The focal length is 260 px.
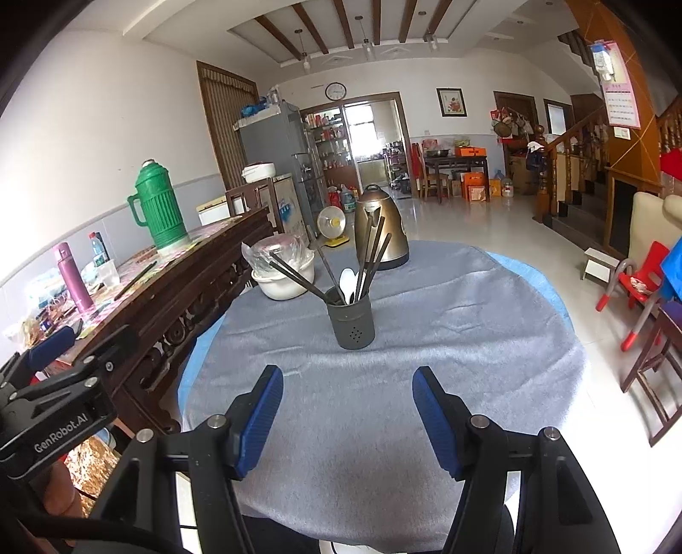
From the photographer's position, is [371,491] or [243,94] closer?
[371,491]

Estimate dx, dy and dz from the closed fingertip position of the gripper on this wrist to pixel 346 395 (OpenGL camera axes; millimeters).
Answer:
(0, -112, -263)

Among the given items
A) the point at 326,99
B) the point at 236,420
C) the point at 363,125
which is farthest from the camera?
the point at 363,125

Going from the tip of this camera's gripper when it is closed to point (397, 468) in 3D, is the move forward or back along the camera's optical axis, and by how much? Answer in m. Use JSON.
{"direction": "forward", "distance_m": 0.143}

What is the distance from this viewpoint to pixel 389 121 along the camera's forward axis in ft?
12.795

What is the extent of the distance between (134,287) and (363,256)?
637mm

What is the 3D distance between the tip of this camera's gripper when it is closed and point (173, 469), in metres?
0.093

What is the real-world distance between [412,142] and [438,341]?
452.9 cm

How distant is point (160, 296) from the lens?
0.505 m

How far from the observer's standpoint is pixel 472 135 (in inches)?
140.06

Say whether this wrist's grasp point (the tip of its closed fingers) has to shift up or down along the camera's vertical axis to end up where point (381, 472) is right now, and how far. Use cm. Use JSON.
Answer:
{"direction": "down", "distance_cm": 17.6}

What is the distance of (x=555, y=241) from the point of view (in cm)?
196.4

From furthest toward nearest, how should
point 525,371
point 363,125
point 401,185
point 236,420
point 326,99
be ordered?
point 401,185 → point 363,125 → point 326,99 → point 525,371 → point 236,420

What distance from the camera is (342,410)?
0.368 m

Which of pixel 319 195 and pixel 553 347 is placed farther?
pixel 319 195

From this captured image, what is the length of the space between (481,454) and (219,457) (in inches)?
3.07

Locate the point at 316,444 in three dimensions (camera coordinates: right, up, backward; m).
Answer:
(-0.041, -0.199, -0.324)

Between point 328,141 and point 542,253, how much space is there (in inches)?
153.31

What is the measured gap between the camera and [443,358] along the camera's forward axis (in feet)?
1.346

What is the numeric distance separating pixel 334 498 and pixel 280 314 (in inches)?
18.32

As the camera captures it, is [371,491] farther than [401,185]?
No

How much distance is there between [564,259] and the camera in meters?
1.650

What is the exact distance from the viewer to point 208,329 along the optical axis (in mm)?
669

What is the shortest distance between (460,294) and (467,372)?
23.2 centimetres

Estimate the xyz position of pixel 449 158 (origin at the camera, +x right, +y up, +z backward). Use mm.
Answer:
(1605, 2208, -3399)

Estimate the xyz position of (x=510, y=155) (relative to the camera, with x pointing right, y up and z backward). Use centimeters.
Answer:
(298.2, 263.0, -351.4)

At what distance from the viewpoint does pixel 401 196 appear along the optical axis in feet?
14.583
